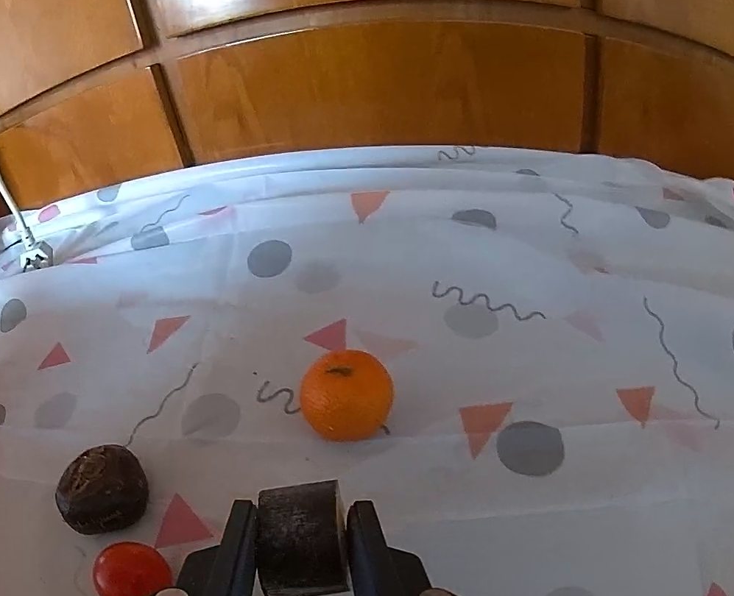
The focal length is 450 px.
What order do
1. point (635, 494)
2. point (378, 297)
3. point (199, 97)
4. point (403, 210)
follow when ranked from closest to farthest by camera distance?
point (635, 494)
point (378, 297)
point (403, 210)
point (199, 97)

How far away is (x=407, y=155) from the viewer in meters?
0.381

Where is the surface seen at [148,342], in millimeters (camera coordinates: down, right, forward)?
(23, -129, 245)

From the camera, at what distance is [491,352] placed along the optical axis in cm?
22.2

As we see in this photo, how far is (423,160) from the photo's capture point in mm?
377

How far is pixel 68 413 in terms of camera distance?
20.3cm

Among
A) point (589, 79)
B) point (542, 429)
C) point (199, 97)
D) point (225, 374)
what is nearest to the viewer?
point (542, 429)

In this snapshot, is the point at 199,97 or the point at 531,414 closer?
the point at 531,414

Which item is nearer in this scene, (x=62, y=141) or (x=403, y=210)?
(x=403, y=210)

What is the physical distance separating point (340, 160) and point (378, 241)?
0.422 ft

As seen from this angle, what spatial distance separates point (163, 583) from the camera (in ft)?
0.395

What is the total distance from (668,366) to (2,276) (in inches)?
22.27

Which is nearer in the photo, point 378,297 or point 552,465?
point 552,465

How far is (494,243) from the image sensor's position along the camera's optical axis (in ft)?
0.903

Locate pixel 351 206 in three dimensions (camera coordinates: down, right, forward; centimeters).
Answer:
(-6.0, -0.9, 29.3)

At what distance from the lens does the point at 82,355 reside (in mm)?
241

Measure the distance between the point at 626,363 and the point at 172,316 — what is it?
264 millimetres

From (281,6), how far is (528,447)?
0.367 m

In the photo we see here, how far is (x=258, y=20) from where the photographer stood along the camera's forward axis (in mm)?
332

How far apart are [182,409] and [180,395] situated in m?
0.011

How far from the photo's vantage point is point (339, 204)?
29.4 centimetres

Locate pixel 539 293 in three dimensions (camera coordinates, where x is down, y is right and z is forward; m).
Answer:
(-0.006, 0.100, 0.252)

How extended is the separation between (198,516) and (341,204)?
0.683 feet
